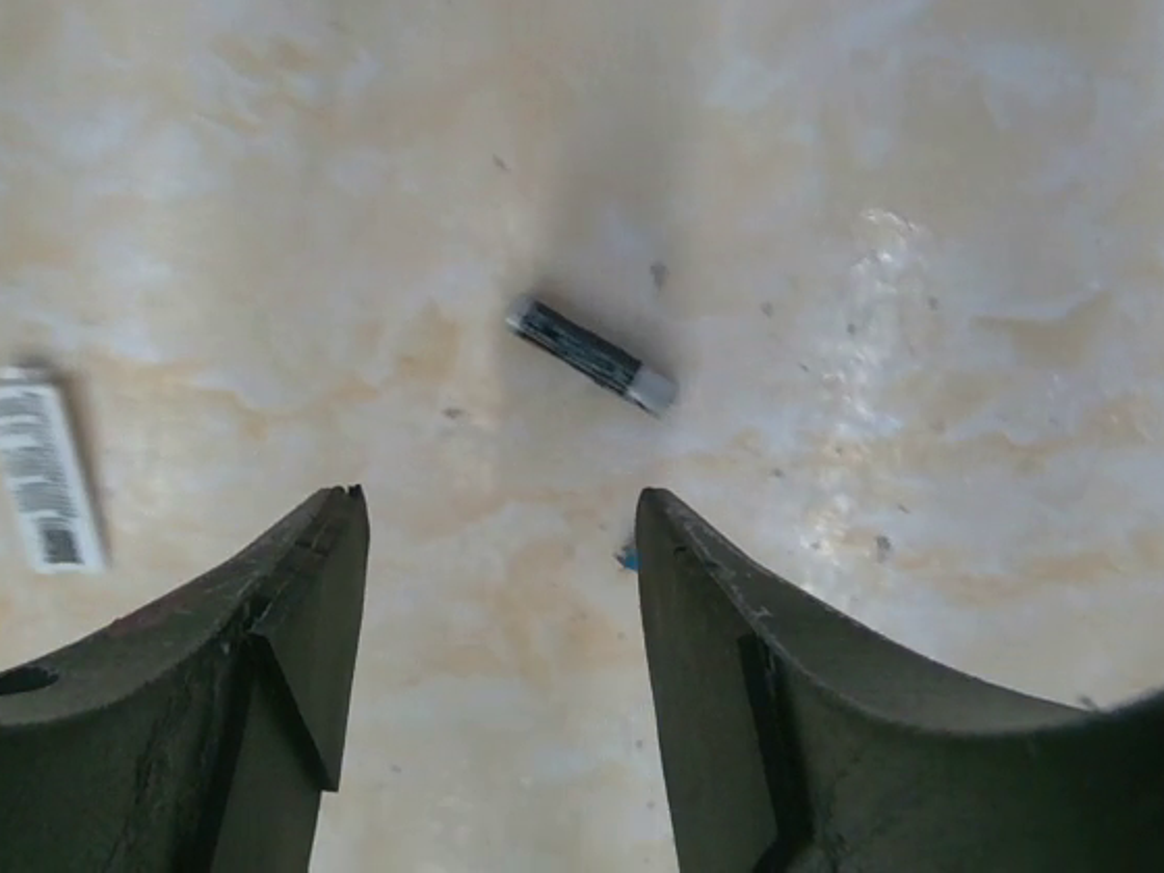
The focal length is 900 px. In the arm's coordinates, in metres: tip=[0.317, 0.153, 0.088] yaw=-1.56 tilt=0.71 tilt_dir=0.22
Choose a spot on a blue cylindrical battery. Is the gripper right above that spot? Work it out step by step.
Blue cylindrical battery: at (539, 323)
Spot straight below the gripper: (549, 413)
Offset right in the picture ~ -0.002 m
Offset up in the picture ~ 0.023 m
Picture right, in the arm's axes = (cos(yaw), sin(yaw)) = (cos(-1.56), sin(-1.56)) = (0.011, -1.000)
Picture up, in the arm's axes = (-sin(yaw), cos(yaw)) = (1.000, 0.011)
Move = offset right * picture right + offset up * picture up = -0.002 * (0.011, -1.000) + 0.023 * (1.000, 0.011) = (0.023, 0.002) m
Target = tip + move = (0.317, 0.153) + (0.023, 0.002) = (0.340, 0.155) m
Length of the move = sqrt(0.023**2 + 0.002**2) = 0.023 m
Lined up (within 0.02 m)? 0.023 >= 0.02, so no
